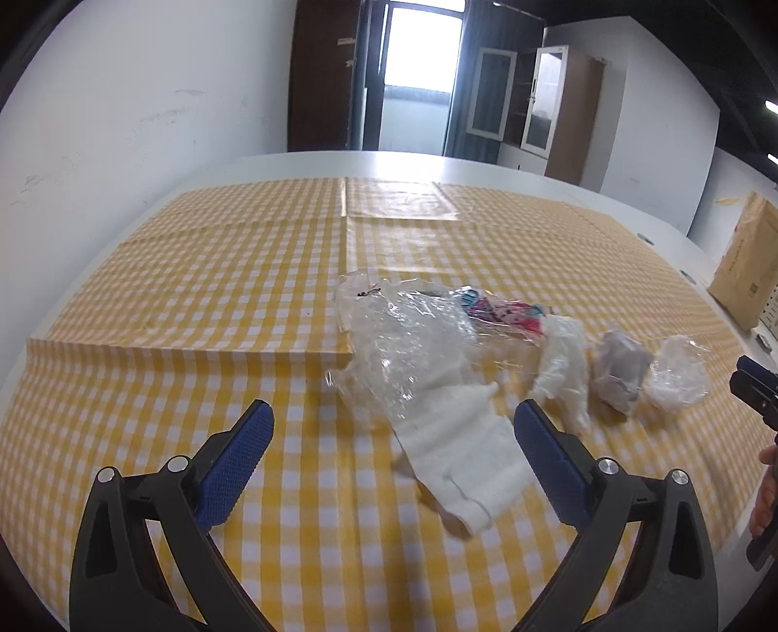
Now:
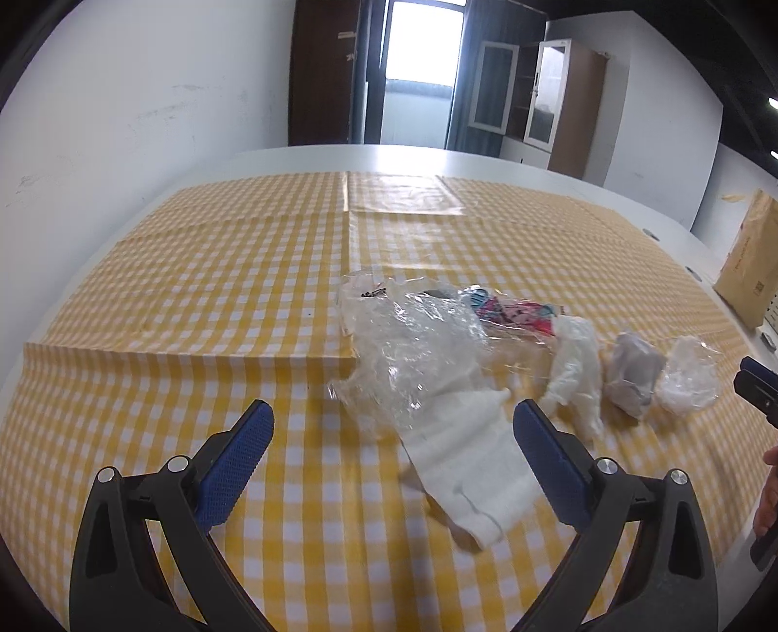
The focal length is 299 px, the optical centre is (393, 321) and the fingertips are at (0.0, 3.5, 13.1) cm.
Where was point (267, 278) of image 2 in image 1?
[267, 280]
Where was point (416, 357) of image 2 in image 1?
[408, 351]
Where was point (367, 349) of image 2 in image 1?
[362, 343]
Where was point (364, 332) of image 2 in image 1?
[359, 328]
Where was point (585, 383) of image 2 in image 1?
[572, 378]
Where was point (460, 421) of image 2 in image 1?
[450, 413]
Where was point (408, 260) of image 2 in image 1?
[403, 263]
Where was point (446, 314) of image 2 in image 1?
[436, 311]
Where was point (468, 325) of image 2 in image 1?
[457, 322]
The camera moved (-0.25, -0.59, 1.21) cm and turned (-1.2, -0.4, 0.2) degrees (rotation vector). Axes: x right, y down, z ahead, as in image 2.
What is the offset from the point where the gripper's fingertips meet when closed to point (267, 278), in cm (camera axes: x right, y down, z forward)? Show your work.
Same point in image 1: (267, 280)
Lens distortion: small
With the camera's turn undone = (267, 280) rotated by (1.2, 0.4, -0.2) degrees = (269, 274)
Parallax in y = 274 − 278 = -4 px, too small to triangulate
Depth by eye ≈ 27.5 cm
Right of the camera ≈ -12.4 cm
Down from the camera ≈ -4.2 cm
From the fingertips = (right, down, depth) − fingertips = (-12.4, -4.2, 27.5) − (0.0, 3.5, 13.1) = (-12.4, -7.7, 14.4) cm
Between the fingers? no
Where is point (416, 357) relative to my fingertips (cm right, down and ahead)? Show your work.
Same point in image 1: (408, 351)
Lens distortion: too large to triangulate
Depth by eye ≈ 15.8 cm
Right of the camera = (x − centre x) × depth ÷ focal length = (416 − 393) × 15.8 ÷ 299 = 1.2 cm
Down from the camera = (y − centre y) × depth ÷ focal length = (357 − 321) × 15.8 ÷ 299 = 1.9 cm
From the fingertips = (right, down, depth) − fingertips = (1.2, 1.9, 15.8) − (0.0, 3.5, 13.1) = (1.2, -1.6, 2.7) cm
Between the fingers? no
